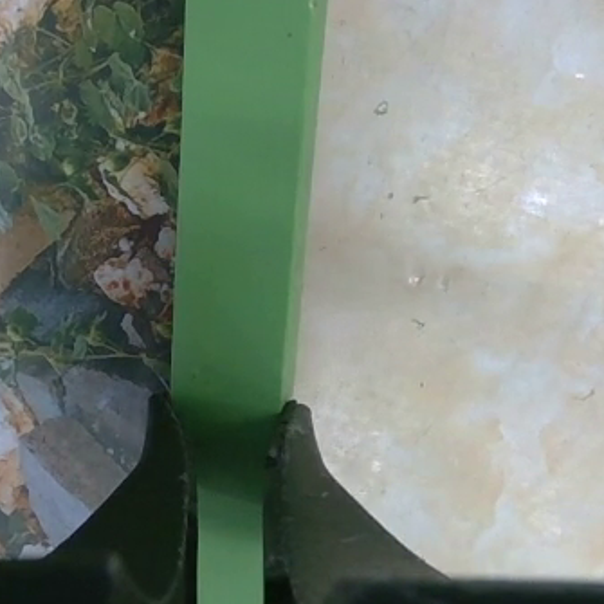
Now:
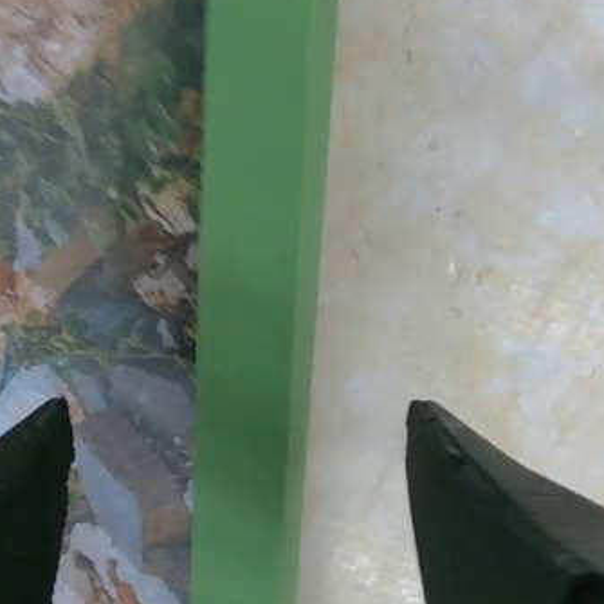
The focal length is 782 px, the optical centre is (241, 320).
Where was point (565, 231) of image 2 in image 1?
[557, 216]
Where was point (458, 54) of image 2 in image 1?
out of view
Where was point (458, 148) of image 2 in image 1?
[415, 111]
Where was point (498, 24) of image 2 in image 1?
out of view
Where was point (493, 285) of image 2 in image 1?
[465, 290]
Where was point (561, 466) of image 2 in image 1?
[552, 501]
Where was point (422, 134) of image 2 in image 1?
[365, 93]
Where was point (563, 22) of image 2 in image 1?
out of view
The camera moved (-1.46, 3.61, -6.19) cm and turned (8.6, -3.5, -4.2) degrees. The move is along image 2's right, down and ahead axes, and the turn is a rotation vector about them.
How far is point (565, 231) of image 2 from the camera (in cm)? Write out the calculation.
Match in image 1: (557, 216)
Lens distortion: small
Corrected for the turn = (557, 216) rotated by (-8.6, 3.5, 4.2) degrees = (614, 358)
Shift in y = 358 - 231 = 127 px
Pixels from centre = 358 - 320 = 38 px
Depth = (focal length * move down - pixels from centre * move ahead) / shift = (782 * 3.61 - 38 * (-6.19)) / 127 = (2823.02 - (-235.22)) / 127 = 3058.24 / 127 = 24.1 cm
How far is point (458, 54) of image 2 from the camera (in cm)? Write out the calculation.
Match in image 1: out of view, so can't triangulate
Estimated depth ~ 23.8 cm
